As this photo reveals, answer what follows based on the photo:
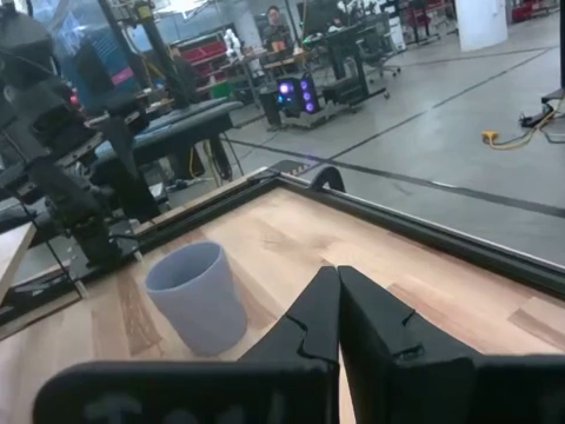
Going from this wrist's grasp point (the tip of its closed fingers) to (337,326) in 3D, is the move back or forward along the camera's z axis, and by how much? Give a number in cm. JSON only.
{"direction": "back", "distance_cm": 3.9}

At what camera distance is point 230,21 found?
495.1cm

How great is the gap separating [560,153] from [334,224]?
244.5cm

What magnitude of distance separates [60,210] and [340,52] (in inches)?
184.16

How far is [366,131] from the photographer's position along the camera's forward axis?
12.972ft

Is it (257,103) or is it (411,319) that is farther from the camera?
(257,103)

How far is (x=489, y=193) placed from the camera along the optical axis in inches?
86.06

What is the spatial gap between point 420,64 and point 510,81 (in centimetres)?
180.9

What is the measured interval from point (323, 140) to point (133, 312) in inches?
148.82

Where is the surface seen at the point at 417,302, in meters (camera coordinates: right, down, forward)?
(0.137, 0.091, 0.380)

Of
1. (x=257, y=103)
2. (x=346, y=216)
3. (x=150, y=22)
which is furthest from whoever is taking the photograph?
(x=257, y=103)

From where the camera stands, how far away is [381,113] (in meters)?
4.36

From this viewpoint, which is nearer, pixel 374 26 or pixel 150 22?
pixel 150 22

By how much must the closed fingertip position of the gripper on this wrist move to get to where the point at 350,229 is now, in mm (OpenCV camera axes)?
(85, 6, 448)

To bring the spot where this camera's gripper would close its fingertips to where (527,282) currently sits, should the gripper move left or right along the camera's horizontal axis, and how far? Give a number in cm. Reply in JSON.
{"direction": "right", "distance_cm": 22.0}

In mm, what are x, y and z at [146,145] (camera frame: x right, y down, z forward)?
(-371, -182, 1057)

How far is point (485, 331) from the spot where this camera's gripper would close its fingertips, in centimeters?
28.0

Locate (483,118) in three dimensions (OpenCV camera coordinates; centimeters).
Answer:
(176.6, -82.3, 327.0)

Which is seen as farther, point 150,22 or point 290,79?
point 290,79

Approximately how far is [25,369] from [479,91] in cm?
447.7

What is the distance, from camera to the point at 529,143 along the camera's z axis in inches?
102.15

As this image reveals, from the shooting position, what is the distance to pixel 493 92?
12.351 ft

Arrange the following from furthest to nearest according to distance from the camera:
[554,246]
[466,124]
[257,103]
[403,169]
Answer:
[257,103], [466,124], [403,169], [554,246]

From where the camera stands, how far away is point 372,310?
75mm

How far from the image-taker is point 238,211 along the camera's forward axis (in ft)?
2.51

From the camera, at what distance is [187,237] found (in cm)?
73.2

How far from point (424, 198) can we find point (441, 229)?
207.5 centimetres
